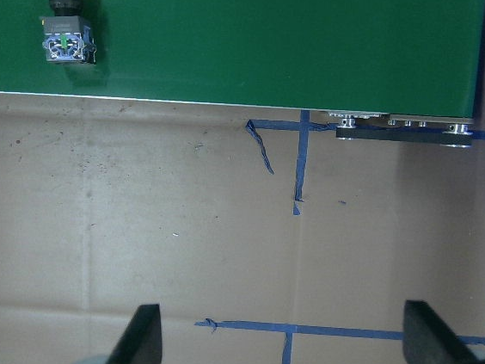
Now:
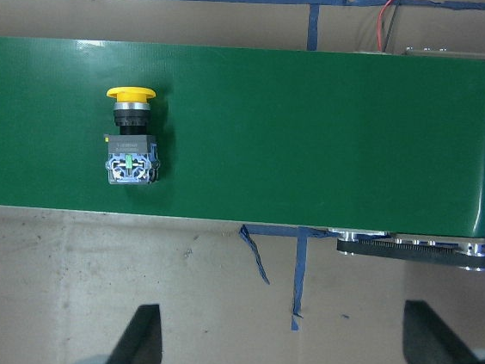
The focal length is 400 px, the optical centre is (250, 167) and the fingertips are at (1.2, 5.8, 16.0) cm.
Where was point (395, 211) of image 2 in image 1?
[388, 91]
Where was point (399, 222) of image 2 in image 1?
[392, 102]
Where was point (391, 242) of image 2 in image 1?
[385, 127]
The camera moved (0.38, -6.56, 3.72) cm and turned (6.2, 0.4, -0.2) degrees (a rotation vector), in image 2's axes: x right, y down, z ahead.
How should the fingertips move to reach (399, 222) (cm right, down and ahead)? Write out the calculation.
Match in image 1: (392, 102)
Lens distortion: small
Corrected for the turn = (392, 102) rotated by (-6.2, -0.4, 0.2) degrees = (387, 146)
Parallax in y = 146 - 222 = -76 px
Pixels from centre = 146 - 167 = -21 px
Depth = (focal length * move down - pixels from centre * move ahead) / parallax = (400 * (-6.56) - (-21) * 3.72) / (-76) = (-2624 - (-78.12)) / (-76) = -2545.88 / (-76) = 33.5 cm
Right of the camera = (x - centre x) * depth / focal length = (399 - 250) * 33.5 / 400 = 12.5 cm
Down from the camera = (y - centre y) * depth / focal length = (222 - 167) * 33.5 / 400 = 4.6 cm
From the fingertips = (right, down, depth) - fingertips = (12.5, 4.6, 33.5) - (1.2, 5.8, 16.0) = (11.3, -1.2, 17.5) cm
Between the fingers? no
